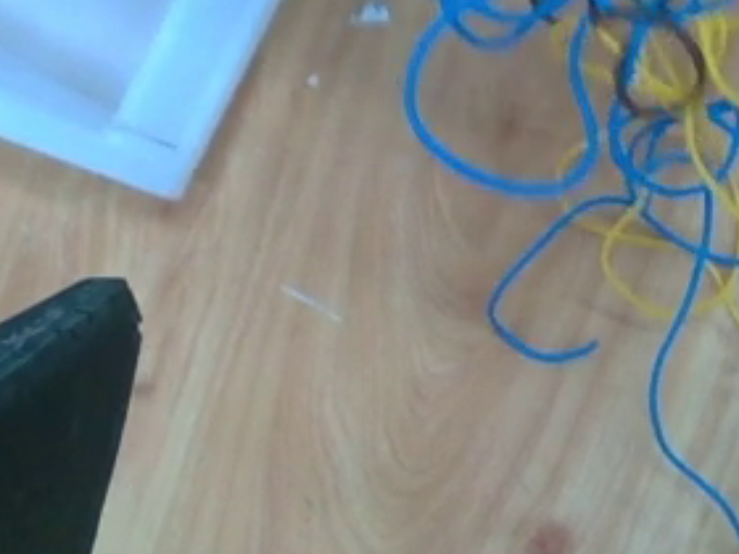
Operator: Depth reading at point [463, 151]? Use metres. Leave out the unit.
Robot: 0.351
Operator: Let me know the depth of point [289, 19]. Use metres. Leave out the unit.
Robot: 0.368
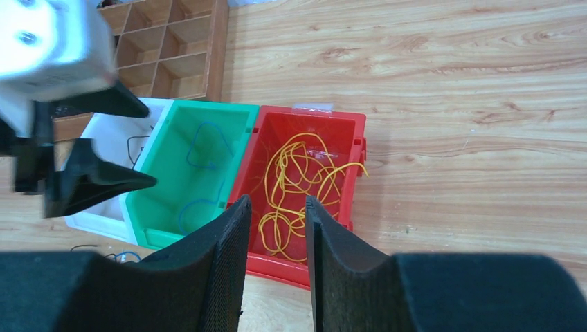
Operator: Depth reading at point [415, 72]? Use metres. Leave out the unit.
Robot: 0.411
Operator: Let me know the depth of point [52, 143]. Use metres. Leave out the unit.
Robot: 0.193
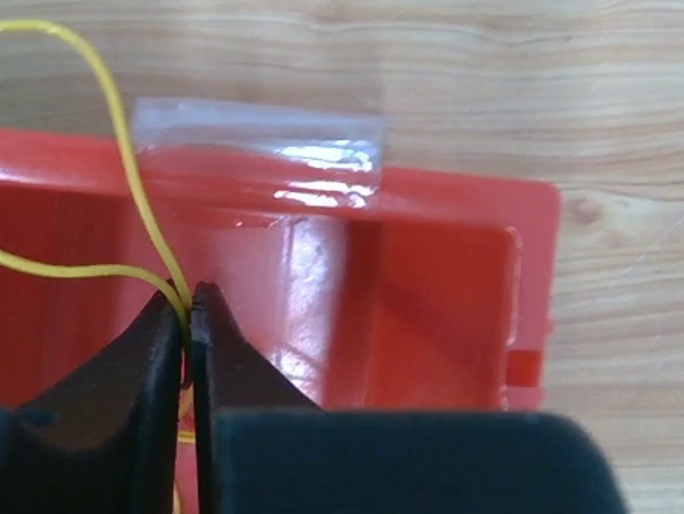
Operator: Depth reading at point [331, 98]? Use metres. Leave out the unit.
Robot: 0.196
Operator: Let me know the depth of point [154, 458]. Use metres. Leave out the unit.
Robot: 0.078
